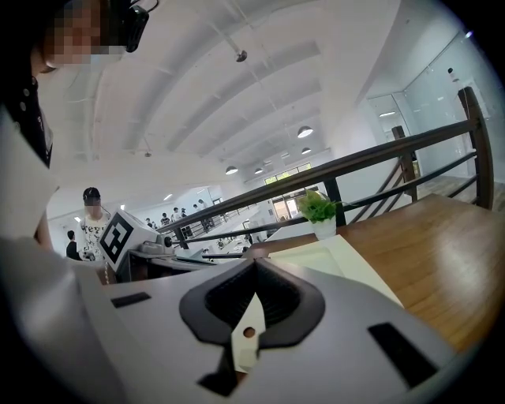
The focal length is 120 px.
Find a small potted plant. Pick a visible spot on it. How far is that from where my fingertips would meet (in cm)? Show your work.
Where the fingertips would meet: pixel (247, 257), depth ≈ 10.7 cm
Small potted plant: pixel (319, 214), depth ≈ 38.9 cm
Forward = object depth − fingertip depth = 38.9 − 10.7 = 28.2 cm
Right of the fingertips ≈ 23.7 cm
Down from the fingertips ≈ -0.8 cm
Total distance = √(forward² + right² + down²) = √(28.2² + 23.7² + (-0.8)²) = 36.8 cm
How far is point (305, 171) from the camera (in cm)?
52.1
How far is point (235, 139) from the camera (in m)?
4.402
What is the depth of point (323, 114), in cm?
351.3
